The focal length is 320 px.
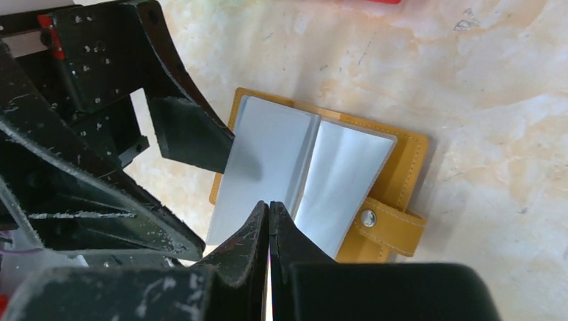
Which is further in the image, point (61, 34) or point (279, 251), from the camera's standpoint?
point (61, 34)

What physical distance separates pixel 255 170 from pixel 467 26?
151 mm

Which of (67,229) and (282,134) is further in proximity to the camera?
(282,134)

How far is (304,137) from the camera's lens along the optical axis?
21.3cm

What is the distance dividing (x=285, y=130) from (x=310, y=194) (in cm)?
4.8

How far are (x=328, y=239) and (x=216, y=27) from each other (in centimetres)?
21.7

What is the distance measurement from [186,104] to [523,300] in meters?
0.204

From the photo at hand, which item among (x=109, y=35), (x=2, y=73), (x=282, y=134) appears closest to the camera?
(x=2, y=73)

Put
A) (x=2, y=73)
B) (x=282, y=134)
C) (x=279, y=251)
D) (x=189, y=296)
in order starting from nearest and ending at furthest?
(x=189, y=296) < (x=279, y=251) < (x=2, y=73) < (x=282, y=134)

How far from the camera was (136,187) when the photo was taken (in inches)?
5.46

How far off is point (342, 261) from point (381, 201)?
0.151ft

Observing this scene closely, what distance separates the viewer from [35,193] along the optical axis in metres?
0.141

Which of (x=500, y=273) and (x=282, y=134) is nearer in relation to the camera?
(x=500, y=273)

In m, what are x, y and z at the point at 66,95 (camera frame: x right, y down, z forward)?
(-0.113, -0.034, 0.162)

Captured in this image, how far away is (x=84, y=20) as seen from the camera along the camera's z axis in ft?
0.510

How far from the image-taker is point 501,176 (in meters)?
0.159

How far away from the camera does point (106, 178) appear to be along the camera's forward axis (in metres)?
0.132

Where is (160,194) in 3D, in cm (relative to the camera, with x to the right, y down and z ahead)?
(-13.4, 3.7, 34.0)

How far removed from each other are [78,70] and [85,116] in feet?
0.080

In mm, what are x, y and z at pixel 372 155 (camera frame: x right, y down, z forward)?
(50, -3, 182)

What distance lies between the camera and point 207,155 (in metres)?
0.205

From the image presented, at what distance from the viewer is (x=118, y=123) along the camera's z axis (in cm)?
19.6

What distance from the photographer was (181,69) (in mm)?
192
